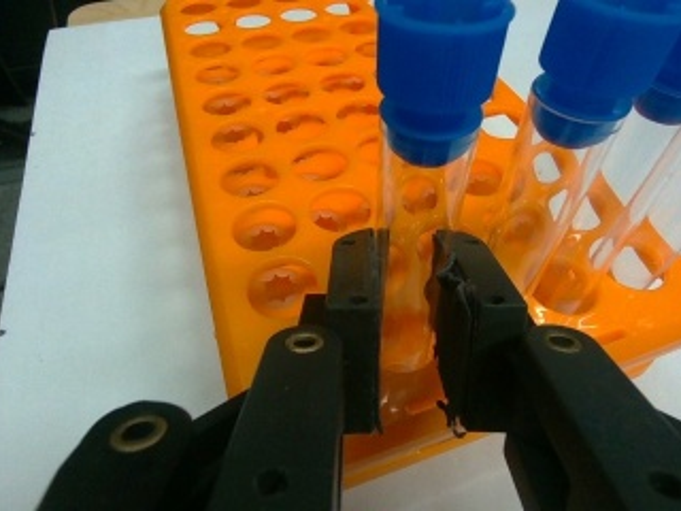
**Question:** Say the depth of the surface at (13, 271). Answer in inches.
**Answer:** 7.4 in

**Question:** Say the depth of the surface at (264, 286). Answer in inches.
**Answer:** 4.8 in

**Question:** Say the depth of the surface at (320, 165). Answer in inches.
**Answer:** 6.0 in

**Question:** Say the depth of the surface at (205, 39). Answer in inches.
**Answer:** 8.3 in

**Question:** Say the depth of the surface at (252, 64). Answer in inches.
**Answer:** 7.7 in

**Question:** Say the depth of the surface at (335, 203). Answer in inches.
**Answer:** 5.6 in

